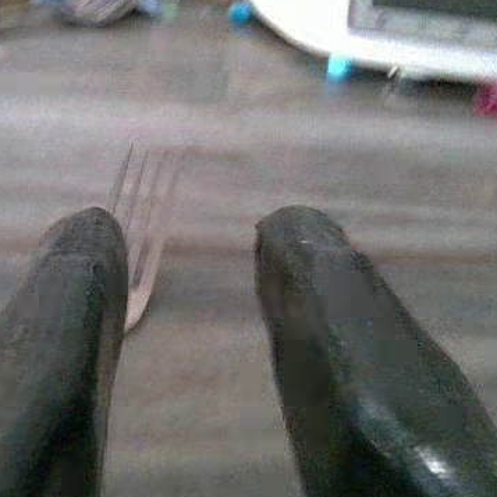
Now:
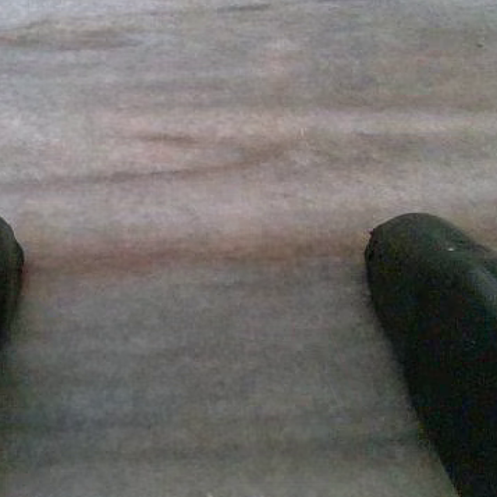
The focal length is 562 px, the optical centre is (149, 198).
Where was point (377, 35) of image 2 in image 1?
[378, 165]
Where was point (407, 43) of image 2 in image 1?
[394, 170]
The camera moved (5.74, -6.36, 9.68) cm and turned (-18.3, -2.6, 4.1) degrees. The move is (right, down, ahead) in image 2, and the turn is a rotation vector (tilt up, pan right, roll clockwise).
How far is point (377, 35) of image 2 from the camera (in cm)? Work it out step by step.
Match in image 1: (378, 165)
Lens distortion: small
Without the rotation = (378, 165) rotated by (18.3, 2.6, -4.1) degrees = (418, -48)
Disparity in y = -48 - 35 = -83 px
Pixels from centre = -48 - 198 = -246 px
Depth = (focal length * move down - pixels from centre * move ahead) / disparity = (562 * (-6.36) - (-246) * 9.68) / (-83) = (-3574.32 - (-2381.28)) / (-83) = -1193.04 / (-83) = 14.4 cm
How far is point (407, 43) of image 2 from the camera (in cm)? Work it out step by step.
Match in image 1: (394, 170)
Lens distortion: small
Without the rotation = (394, 170) rotated by (18.3, 2.6, -4.1) degrees = (436, -43)
Disparity in y = -43 - 43 = -86 px
Pixels from centre = -43 - 198 = -241 px
Depth = (focal length * move down - pixels from centre * move ahead) / disparity = (562 * (-6.36) - (-241) * 9.68) / (-86) = (-3574.32 - (-2332.88)) / (-86) = -1241.44 / (-86) = 14.4 cm
